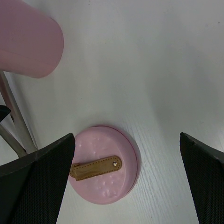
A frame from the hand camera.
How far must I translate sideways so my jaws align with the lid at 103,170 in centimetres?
That's 3.0 cm left.

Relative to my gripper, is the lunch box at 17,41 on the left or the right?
The lunch box at 17,41? left.

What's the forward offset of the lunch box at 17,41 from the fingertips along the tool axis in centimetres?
13.2 cm from the fingertips.

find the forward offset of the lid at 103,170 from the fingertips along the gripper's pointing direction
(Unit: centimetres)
Around 1.5 cm to go.

